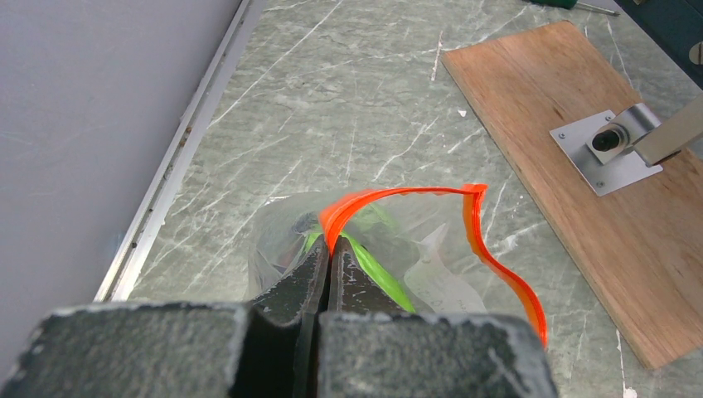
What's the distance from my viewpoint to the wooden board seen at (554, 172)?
42.9cm

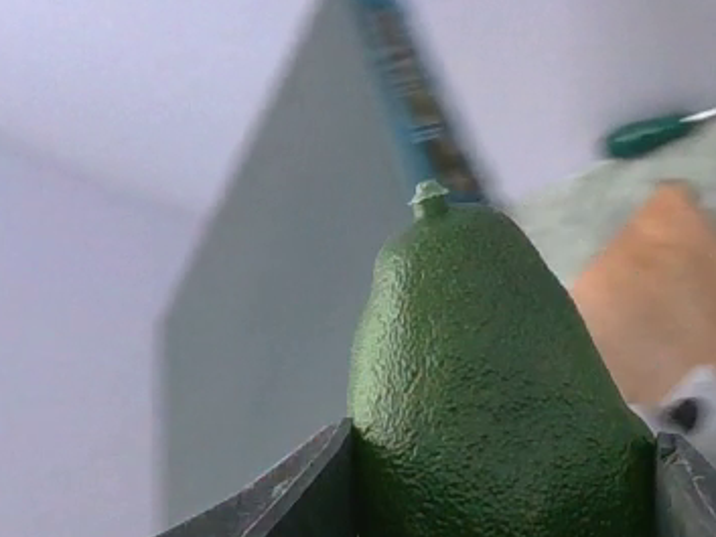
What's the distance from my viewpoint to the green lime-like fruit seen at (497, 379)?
13.3cm

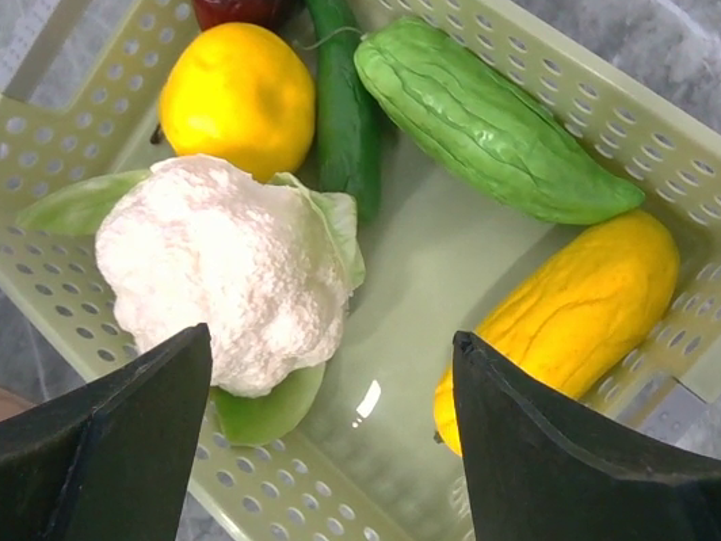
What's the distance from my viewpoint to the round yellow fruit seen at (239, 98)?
24.4cm

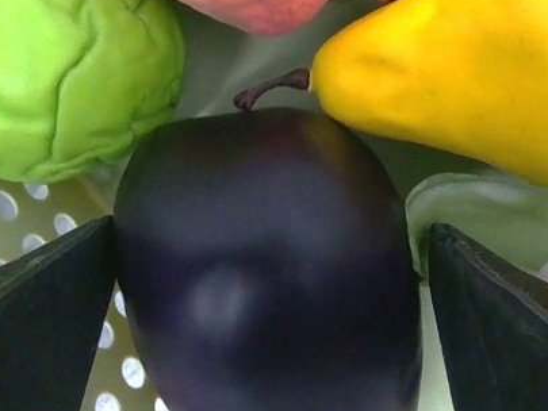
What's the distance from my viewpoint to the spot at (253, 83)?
17.3cm

